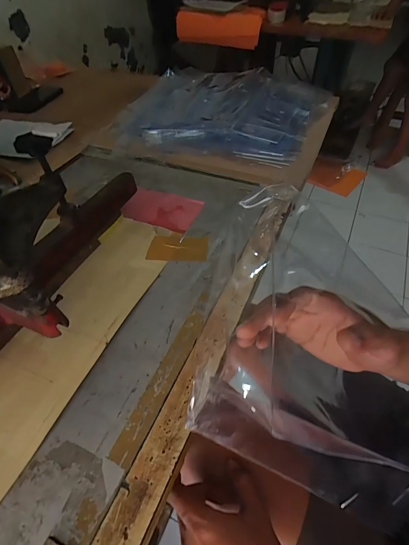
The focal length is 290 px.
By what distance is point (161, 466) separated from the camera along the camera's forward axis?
256 millimetres

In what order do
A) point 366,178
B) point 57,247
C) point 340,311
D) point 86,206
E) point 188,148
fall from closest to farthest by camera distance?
point 340,311, point 57,247, point 86,206, point 188,148, point 366,178

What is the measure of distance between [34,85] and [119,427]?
100.0 cm

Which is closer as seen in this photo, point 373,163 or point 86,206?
point 86,206

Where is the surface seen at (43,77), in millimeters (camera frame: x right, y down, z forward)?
(-509, -616, 930)

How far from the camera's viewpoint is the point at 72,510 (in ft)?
0.773

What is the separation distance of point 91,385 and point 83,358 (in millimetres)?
32

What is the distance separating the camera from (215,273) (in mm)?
389

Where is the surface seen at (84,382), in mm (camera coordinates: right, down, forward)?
(-122, 111, 300)

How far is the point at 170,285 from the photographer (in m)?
0.379

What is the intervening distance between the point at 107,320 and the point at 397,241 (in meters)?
1.909

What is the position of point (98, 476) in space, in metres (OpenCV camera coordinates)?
(-0.090, 0.173, 0.250)

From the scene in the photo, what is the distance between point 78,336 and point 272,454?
0.800 feet

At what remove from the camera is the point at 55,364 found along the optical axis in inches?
12.25

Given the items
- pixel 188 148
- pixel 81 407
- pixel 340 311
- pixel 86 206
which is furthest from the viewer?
pixel 188 148

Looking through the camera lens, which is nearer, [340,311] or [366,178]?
[340,311]

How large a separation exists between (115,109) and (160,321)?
805mm

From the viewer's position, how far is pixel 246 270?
1.301 feet

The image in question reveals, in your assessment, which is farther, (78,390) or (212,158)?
(212,158)

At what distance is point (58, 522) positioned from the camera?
0.758 feet

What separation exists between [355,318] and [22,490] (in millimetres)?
316

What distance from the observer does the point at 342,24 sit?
6.582 ft

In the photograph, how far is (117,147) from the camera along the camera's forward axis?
61.0cm
